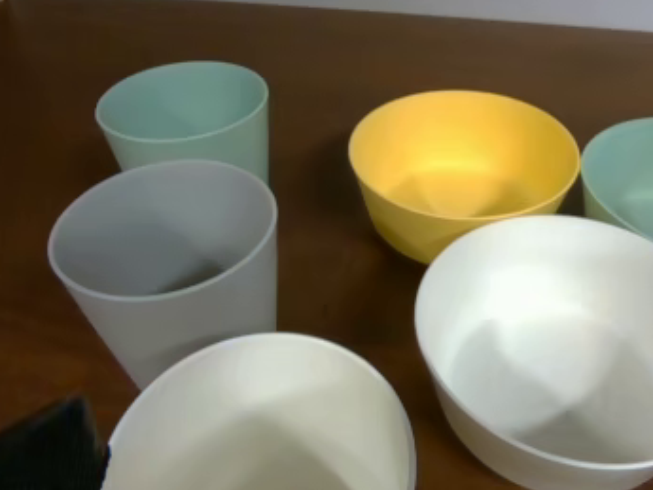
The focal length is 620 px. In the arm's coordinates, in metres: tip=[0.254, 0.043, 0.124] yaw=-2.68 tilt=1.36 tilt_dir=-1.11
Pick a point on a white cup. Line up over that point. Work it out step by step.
White cup: at (161, 250)
Going straight down, the gripper lands: below the picture
Gap right in the picture ≈ -0.100 m
Gap up in the picture ≈ 0.139 m
Picture right, in the arm's axes = (cos(yaw), sin(yaw)) = (cos(-2.68), sin(-2.68)) = (-0.895, -0.445)
Picture up, in the arm's axes = (-sin(yaw), cos(yaw)) = (0.445, -0.895)
Move = gap right × picture right + gap up × picture up = -0.100 × (-0.895, -0.445) + 0.139 × (0.445, -0.895) = (0.151, -0.080) m
Goal = tip + move = (0.254, 0.043) + (0.151, -0.080) = (0.405, -0.037) m
Distance to move = √(0.151² + (-0.080)²) = 0.171 m
Lined up already (within 0.02 m)? 0.171 ≥ 0.02, so no
